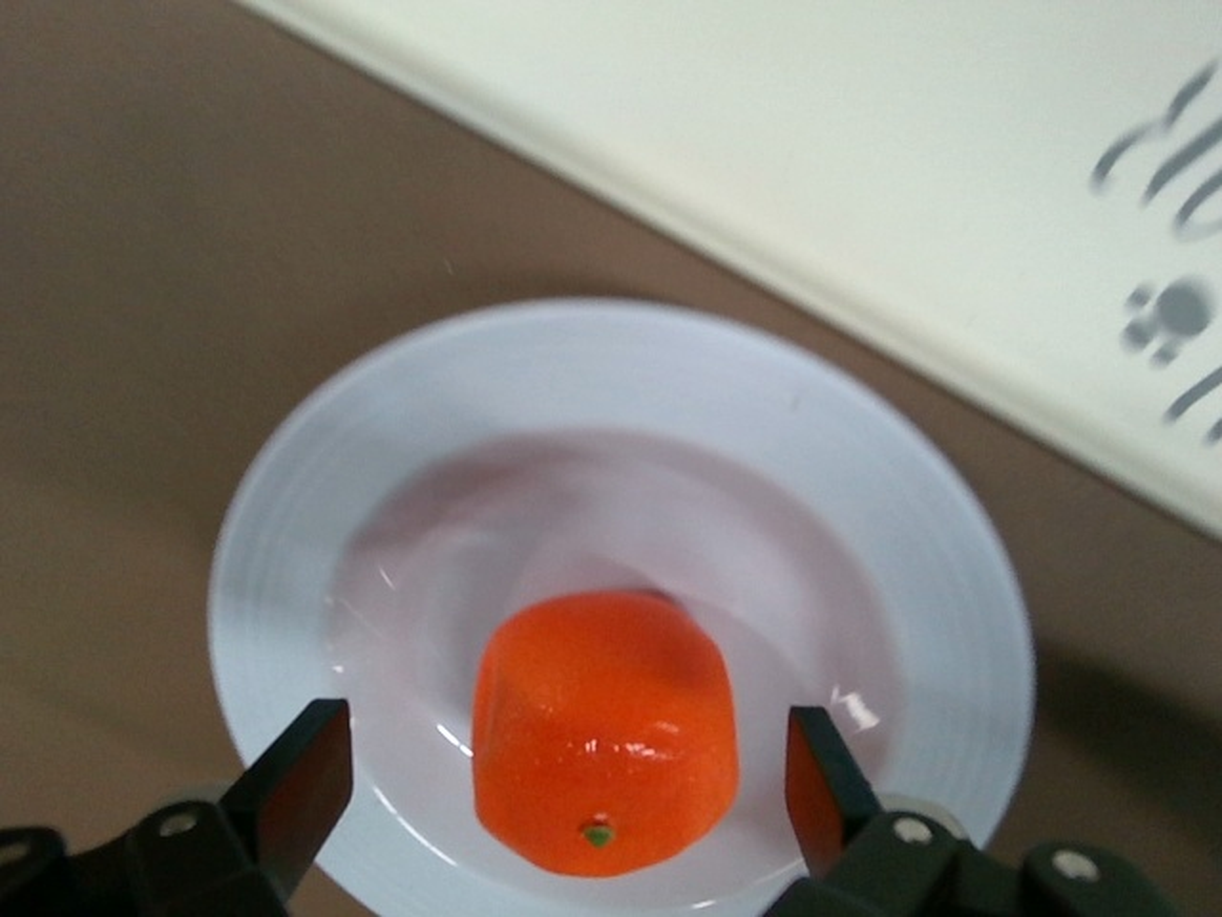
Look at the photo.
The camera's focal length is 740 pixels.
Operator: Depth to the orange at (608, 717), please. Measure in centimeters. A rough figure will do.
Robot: Depth: 17 centimeters.
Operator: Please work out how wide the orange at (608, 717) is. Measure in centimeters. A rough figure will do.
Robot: About 6 centimeters across.
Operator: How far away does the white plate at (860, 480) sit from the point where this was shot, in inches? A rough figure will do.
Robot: Somewhere near 7 inches.
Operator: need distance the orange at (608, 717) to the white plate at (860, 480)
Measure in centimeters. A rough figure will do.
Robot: That's roughly 8 centimeters.
